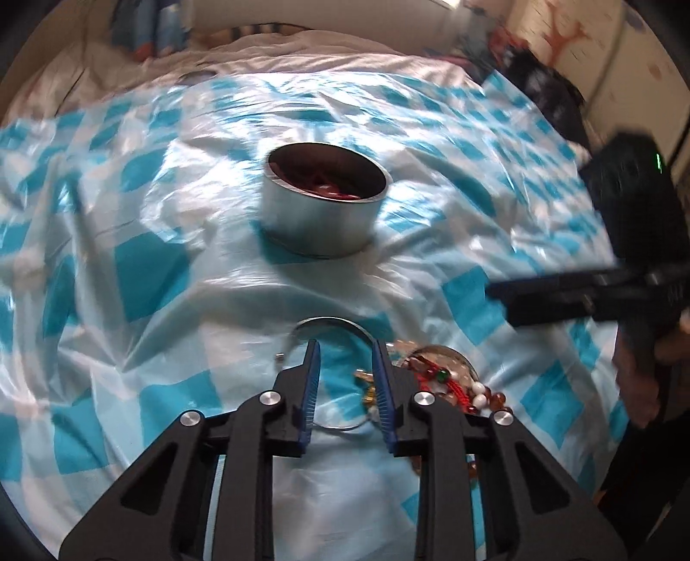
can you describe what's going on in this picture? a black gripper is reaching over a surface covered with a shiny blue and white checked sheet. a metal bangle and a pile of colorful beaded jewelry lie near its jaws, with an open round metal tin further back. on the right, a hand is holding another black device, and the background is a bit cluttered.
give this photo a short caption gripper reaching for jewelry by a tin
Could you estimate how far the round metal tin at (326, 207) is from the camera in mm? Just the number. 158
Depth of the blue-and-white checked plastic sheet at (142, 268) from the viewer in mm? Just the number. 140
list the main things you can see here black gripper, metal bangle, beaded jewelry, round tin, checked sheet, hand holding a black device
